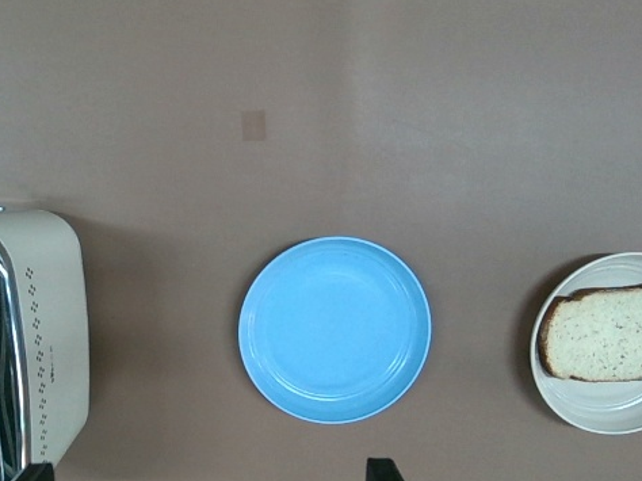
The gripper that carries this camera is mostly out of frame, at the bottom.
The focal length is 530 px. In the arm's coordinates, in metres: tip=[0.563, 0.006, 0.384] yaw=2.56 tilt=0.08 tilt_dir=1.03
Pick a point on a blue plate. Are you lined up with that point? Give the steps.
Blue plate: at (335, 315)
Where the gripper would land: (237, 272)
Gap right in the image ≈ 0.101 m
Gap up in the image ≈ -0.047 m
Image right, in the arm's axes = (cos(yaw), sin(yaw)) = (cos(2.56), sin(2.56)) = (-0.836, 0.549)
Image up, in the arm's axes = (-sin(yaw), cos(yaw)) = (-0.549, -0.836)
Move = gap right × image right + gap up × image up = 0.101 × (-0.836, 0.549) + (-0.047) × (-0.549, -0.836) = (-0.059, 0.095) m
Goal = tip + move = (0.563, 0.006) + (-0.059, 0.095) = (0.504, 0.101) m
Length of the move = √((-0.059)² + 0.095²) = 0.112 m
Lined up (within 0.02 m)? 0.112 ≥ 0.02, so no
